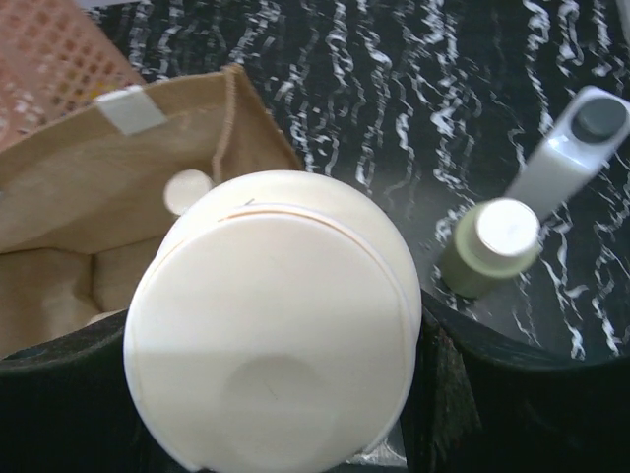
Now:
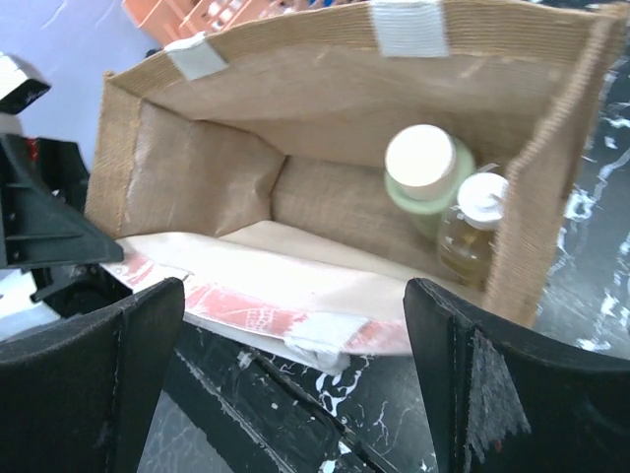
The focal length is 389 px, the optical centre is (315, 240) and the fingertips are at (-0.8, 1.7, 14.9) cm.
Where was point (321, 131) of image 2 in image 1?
[113, 215]
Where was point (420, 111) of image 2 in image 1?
[181, 167]
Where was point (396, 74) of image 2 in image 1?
[143, 146]
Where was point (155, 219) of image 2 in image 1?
out of view
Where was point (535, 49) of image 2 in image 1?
[212, 100]
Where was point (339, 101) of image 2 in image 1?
[114, 184]
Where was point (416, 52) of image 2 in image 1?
[147, 125]
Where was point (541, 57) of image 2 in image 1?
[217, 103]
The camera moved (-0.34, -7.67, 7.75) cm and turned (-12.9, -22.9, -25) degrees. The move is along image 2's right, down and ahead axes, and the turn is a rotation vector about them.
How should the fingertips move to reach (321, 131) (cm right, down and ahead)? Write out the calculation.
Match in image 1: (113, 215)
Lens distortion: small
Without the rotation = (113, 215) rotated by (12.9, 22.9, 25) degrees = (320, 85)
Shift in y = 85 - 131 = -46 px
Pixels from centre = 85 - 240 = -155 px
Depth = (focal length * move down - pixels from centre * move ahead) / shift = (389 * (-7.67) - (-155) * 7.75) / (-46) = (-2983.63 - (-1201.25)) / (-46) = -1782.38 / (-46) = 38.7 cm
Right of the camera = (x - centre x) * depth / focal length = (321 - 315) * 38.7 / 389 = 0.6 cm
Down from the camera = (y - centre y) * depth / focal length = (131 - 240) * 38.7 / 389 = -10.8 cm
Offset = (right, down, depth) - fingertips = (0.6, -10.8, 38.7) - (-0.8, 1.7, 14.9) = (1.4, -12.5, 23.8) cm
If I closed now, would that point be between the fingertips? no
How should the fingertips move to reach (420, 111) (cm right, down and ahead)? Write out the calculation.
Match in image 1: (181, 167)
Lens distortion: small
Without the rotation = (181, 167) rotated by (12.9, 22.9, 25) degrees = (398, 58)
Shift in y = 58 - 111 = -53 px
Pixels from centre = 58 - 240 = -182 px
Depth = (focal length * move down - pixels from centre * move ahead) / shift = (389 * (-7.67) - (-182) * 7.75) / (-53) = (-2983.63 - (-1410.5)) / (-53) = -1573.13 / (-53) = 29.7 cm
Right of the camera = (x - centre x) * depth / focal length = (420 - 315) * 29.7 / 389 = 8.0 cm
Down from the camera = (y - centre y) * depth / focal length = (111 - 240) * 29.7 / 389 = -9.8 cm
Offset = (right, down, depth) - fingertips = (8.0, -9.8, 29.7) - (-0.8, 1.7, 14.9) = (8.8, -11.5, 14.8) cm
If I closed now, would that point be between the fingertips? no
